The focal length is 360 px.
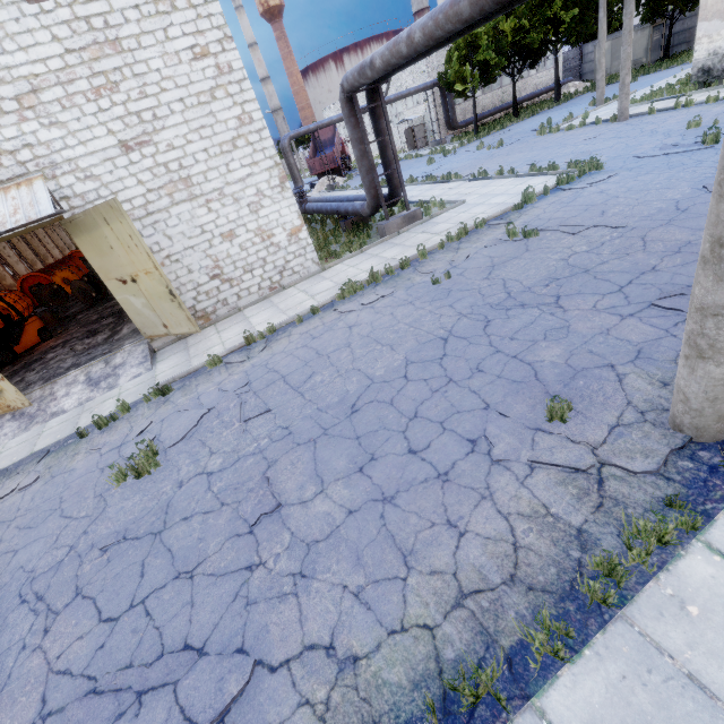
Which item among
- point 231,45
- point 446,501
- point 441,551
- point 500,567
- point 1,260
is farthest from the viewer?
point 1,260

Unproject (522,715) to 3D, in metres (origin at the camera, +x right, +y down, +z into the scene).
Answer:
(1.16, 2.57, 2.63)

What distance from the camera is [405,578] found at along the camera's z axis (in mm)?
3654

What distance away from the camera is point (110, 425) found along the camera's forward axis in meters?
8.47

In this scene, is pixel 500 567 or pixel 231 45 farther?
pixel 231 45

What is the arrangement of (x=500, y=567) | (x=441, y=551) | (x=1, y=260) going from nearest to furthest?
(x=500, y=567)
(x=441, y=551)
(x=1, y=260)

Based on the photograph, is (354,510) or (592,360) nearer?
(354,510)

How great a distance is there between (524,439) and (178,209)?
11.5 m

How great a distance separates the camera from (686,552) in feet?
10.2

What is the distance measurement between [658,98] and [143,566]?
29.7 meters

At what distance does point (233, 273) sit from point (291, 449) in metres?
8.63

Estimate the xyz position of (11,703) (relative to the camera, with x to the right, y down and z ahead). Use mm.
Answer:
(-3740, 3644, 3867)

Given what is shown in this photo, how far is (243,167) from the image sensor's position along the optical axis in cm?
1145

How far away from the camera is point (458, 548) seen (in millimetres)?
3736

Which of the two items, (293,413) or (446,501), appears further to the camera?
(293,413)

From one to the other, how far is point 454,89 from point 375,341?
111 ft

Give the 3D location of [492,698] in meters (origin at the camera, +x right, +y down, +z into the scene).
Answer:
(0.99, 2.56, 2.75)

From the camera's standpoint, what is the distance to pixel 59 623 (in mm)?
4488

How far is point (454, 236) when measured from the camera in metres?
11.4

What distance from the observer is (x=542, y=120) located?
28.2 meters

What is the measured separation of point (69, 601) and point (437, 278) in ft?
29.3

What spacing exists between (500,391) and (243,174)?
10.6m

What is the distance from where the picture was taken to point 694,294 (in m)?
3.28
